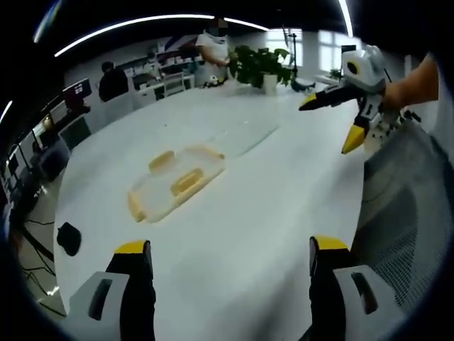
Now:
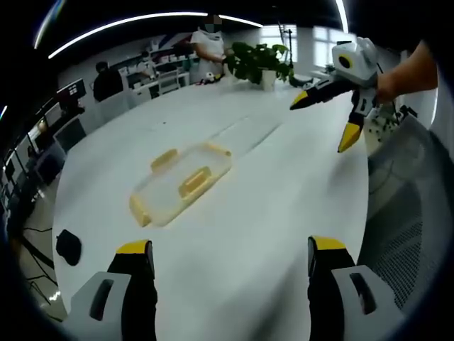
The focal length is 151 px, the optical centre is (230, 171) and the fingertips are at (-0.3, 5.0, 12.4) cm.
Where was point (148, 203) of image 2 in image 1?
[143, 201]
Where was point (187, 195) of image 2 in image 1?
[179, 194]
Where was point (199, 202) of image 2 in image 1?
[191, 201]
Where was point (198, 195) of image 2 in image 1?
[190, 194]
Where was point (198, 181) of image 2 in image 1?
[190, 181]
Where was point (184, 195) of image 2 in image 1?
[176, 194]
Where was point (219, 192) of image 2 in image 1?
[210, 192]
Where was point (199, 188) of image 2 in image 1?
[191, 188]
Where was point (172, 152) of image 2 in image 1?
[169, 153]
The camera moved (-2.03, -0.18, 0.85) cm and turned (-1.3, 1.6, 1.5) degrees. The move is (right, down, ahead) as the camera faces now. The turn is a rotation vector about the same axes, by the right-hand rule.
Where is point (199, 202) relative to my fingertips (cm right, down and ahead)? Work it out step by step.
Match in image 1: (191, 201)
Lens distortion: small
Corrected for the turn = (191, 201) rotated by (1.3, -1.6, -1.5) degrees = (187, 199)
Parallax in x = 187 - 199 = -12 px
Pixels from centre = 187 - 230 = -43 px
Depth = (focal length · move right - pixels from centre · move ahead) / parallax = (151 · (-2.03) - (-43) · 0.85) / (-12) = (-306.53 - (-36.55)) / (-12) = -269.98 / (-12) = 22.5 cm
Right of the camera ≈ -4.8 cm
Down from the camera ≈ 4.9 cm
Offset = (right, down, depth) - fingertips = (-4.8, 4.9, 22.5) - (-0.3, 5.0, 12.4) = (-4.5, -0.1, 10.1) cm
Between the fingers? no
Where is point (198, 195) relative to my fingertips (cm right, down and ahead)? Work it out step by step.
Match in image 1: (190, 194)
Lens distortion: small
Corrected for the turn = (190, 194) rotated by (1.3, -1.6, -1.5) degrees = (186, 192)
Parallax in x = 186 - 198 = -12 px
Pixels from centre = 186 - 230 = -44 px
Depth = (focal length · move right - pixels from centre · move ahead) / parallax = (151 · (-2.03) - (-44) · 0.85) / (-12) = (-306.53 - (-37.4)) / (-12) = -269.13 / (-12) = 22.4 cm
Right of the camera ≈ -4.9 cm
Down from the camera ≈ 3.7 cm
Offset = (right, down, depth) - fingertips = (-4.9, 3.7, 22.4) - (-0.3, 5.0, 12.4) = (-4.6, -1.3, 10.0) cm
Between the fingers? no
